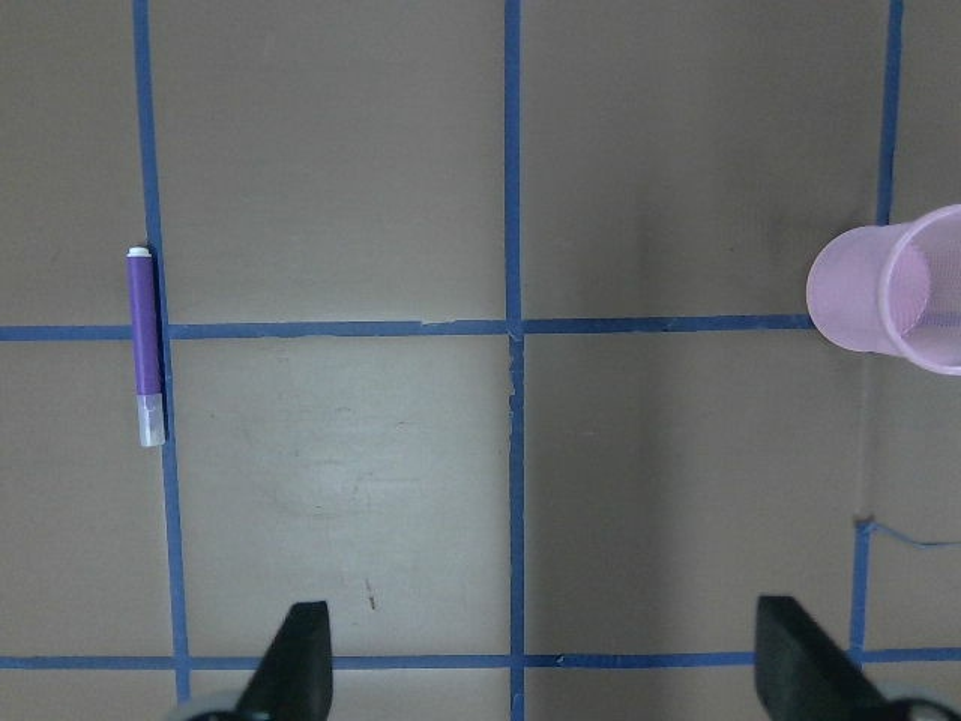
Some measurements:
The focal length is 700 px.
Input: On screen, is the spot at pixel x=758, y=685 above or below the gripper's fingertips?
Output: below
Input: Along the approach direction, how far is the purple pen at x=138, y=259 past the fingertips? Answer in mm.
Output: 313
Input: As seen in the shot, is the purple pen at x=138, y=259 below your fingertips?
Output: no
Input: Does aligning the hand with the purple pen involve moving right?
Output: no
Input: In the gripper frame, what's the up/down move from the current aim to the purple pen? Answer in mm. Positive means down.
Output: -92
